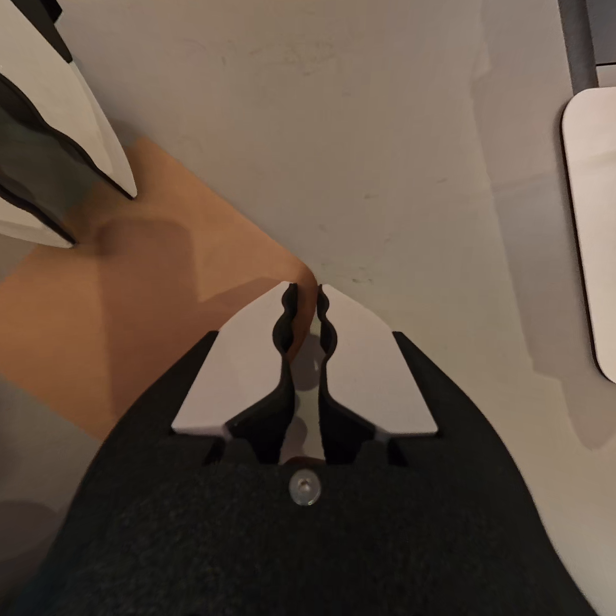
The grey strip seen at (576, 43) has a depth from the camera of 196 mm.
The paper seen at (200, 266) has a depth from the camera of 157 mm.
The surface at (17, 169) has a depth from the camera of 142 mm.
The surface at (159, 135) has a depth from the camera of 153 mm.
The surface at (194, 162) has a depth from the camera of 156 mm.
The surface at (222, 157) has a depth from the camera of 159 mm.
